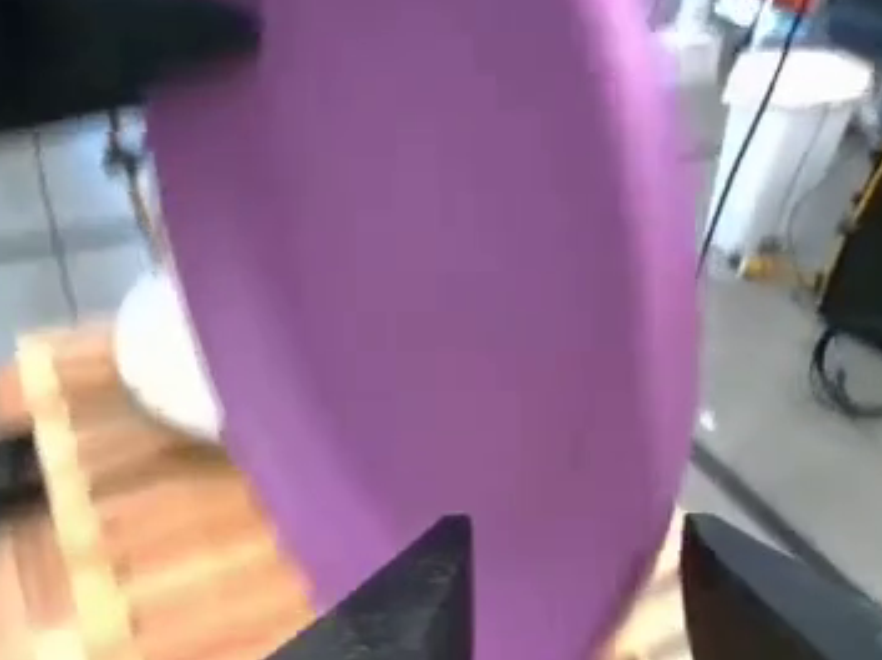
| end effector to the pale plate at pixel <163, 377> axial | 29 cm |
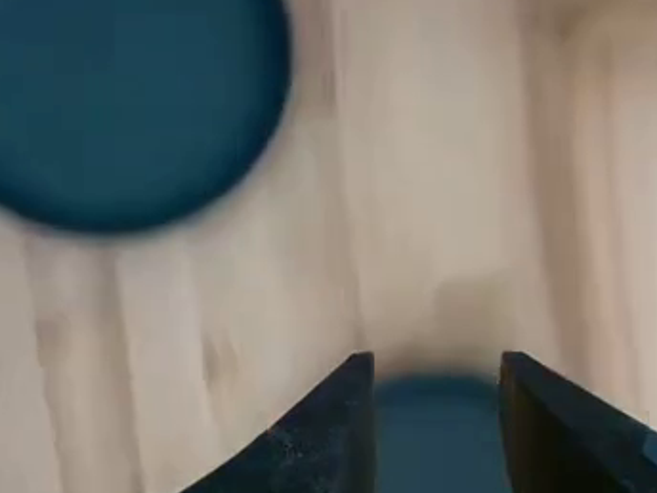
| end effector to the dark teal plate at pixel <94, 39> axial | 26 cm |
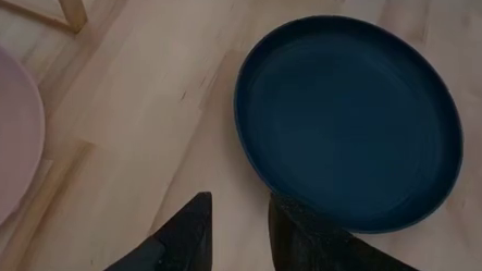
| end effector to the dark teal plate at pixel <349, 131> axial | 20 cm |
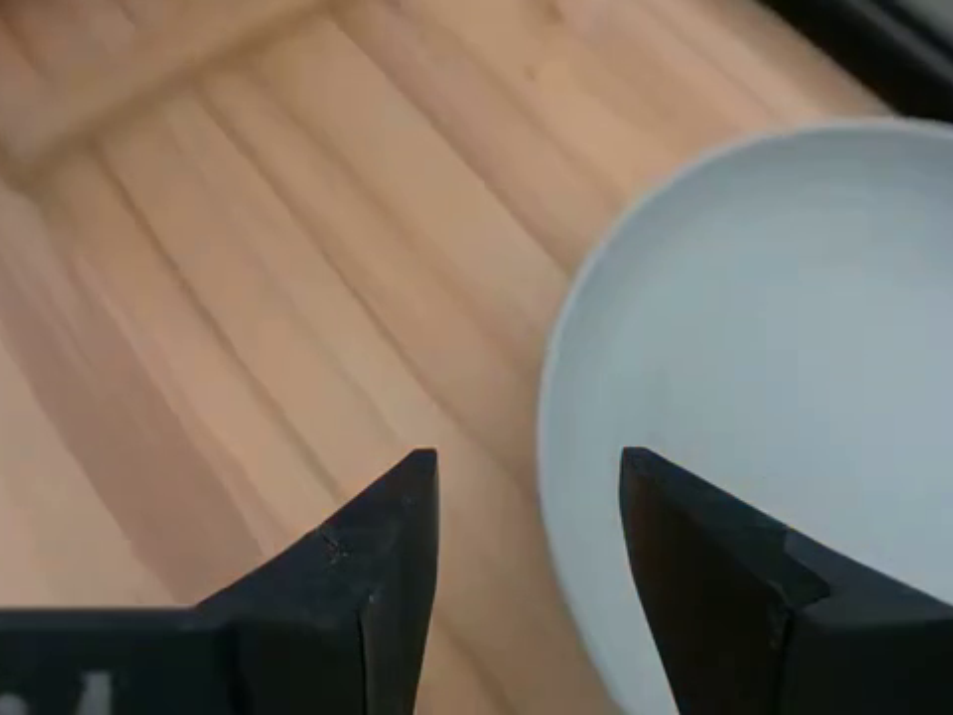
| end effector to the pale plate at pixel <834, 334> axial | 9 cm |
